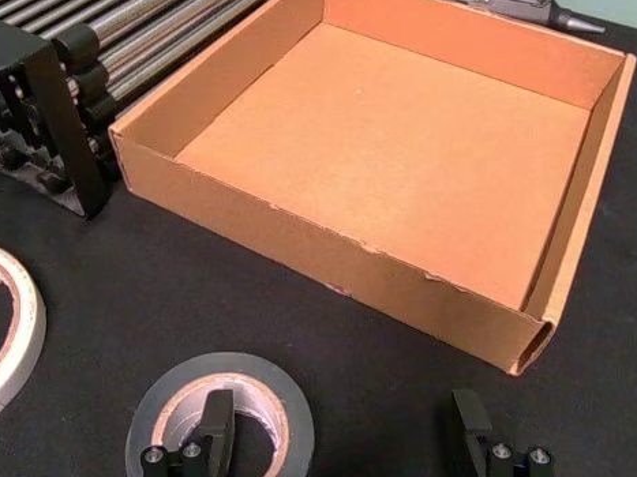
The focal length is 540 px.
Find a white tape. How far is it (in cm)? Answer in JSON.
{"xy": [15, 320], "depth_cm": 20.5}
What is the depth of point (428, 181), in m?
0.280
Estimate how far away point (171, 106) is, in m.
0.262
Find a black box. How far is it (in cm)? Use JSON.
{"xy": [49, 62], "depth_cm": 19.5}
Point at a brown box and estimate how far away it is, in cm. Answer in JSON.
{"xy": [321, 252], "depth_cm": 22.0}
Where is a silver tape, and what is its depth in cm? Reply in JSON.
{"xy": [178, 395], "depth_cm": 18.9}
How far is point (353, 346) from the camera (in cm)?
21.9
